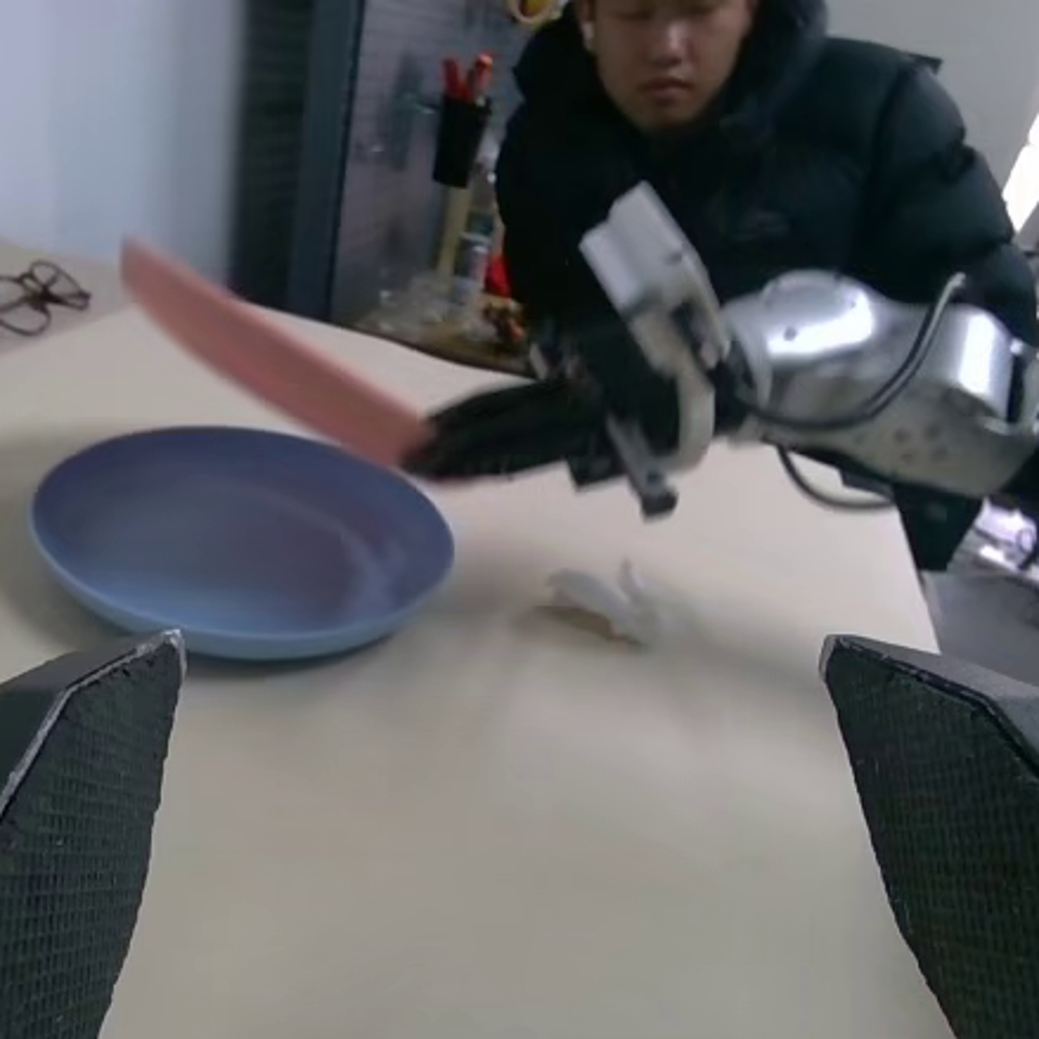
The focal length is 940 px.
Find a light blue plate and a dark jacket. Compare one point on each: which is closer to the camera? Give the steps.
Light blue plate: at (270, 545), depth ~ 44.0 cm
Dark jacket: at (829, 159), depth ~ 87.2 cm
Depths: 44.0 < 87.2
Answer: light blue plate
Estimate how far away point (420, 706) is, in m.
0.366
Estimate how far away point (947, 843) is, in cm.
7.9
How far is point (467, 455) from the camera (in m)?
0.391
